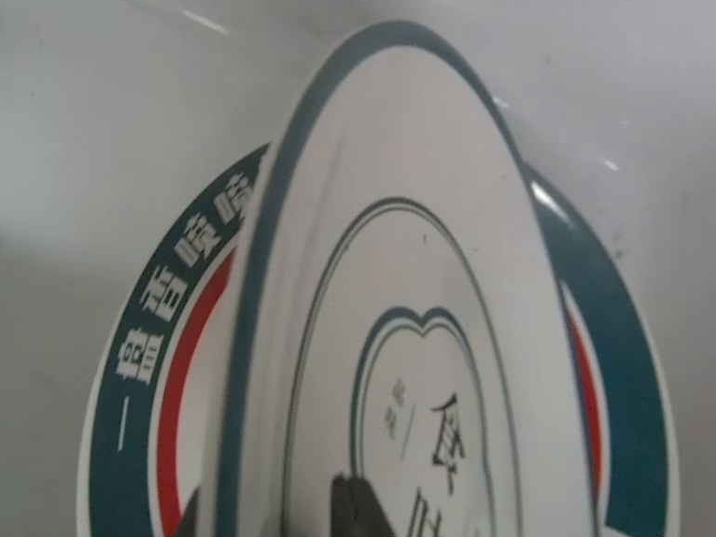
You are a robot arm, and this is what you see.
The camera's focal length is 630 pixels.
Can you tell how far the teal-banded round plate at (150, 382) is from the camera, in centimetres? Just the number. 16.3
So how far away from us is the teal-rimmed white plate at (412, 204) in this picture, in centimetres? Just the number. 14.2
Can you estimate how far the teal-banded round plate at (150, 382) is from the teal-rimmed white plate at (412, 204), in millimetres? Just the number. 80
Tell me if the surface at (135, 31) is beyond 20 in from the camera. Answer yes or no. No.
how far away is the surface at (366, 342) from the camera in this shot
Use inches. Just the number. 4.9
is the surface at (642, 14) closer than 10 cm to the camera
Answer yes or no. No.
